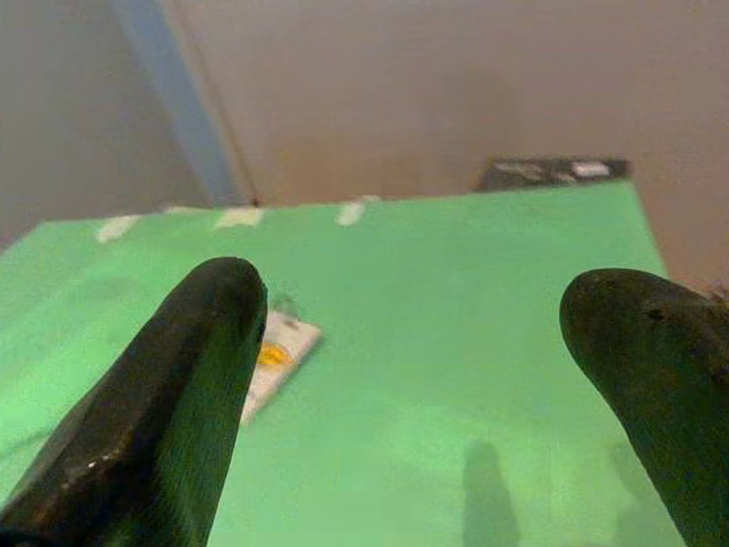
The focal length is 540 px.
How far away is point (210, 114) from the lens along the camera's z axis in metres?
0.970

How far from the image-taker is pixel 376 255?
1.457 ft

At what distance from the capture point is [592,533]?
233 millimetres

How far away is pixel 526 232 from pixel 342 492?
0.254 metres

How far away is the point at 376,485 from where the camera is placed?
273 mm

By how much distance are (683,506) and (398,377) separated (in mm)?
261

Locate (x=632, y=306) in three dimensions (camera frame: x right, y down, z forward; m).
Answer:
(0.041, 0.005, 0.080)

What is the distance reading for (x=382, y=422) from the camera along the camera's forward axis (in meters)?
0.307

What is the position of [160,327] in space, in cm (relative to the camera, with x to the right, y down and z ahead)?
(-2.8, 0.7, 7.4)

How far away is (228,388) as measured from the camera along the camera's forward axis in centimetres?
8.1

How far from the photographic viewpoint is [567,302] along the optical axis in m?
0.099

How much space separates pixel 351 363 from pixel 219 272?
26.2 centimetres

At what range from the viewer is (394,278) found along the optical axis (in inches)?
16.28

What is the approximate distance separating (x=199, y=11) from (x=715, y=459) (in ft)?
3.206

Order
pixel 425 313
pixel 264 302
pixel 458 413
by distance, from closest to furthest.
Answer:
pixel 264 302 → pixel 458 413 → pixel 425 313

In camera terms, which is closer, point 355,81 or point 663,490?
point 663,490

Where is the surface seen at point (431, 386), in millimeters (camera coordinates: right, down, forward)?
(41, 69, 321)

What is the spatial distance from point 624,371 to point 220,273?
0.225 feet

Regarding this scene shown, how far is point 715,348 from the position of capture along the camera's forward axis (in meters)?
0.066

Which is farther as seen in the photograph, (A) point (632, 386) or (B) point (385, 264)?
(B) point (385, 264)

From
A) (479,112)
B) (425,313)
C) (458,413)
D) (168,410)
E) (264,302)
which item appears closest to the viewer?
(168,410)

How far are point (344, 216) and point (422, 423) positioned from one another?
0.844 ft

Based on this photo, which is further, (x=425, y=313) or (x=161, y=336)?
(x=425, y=313)
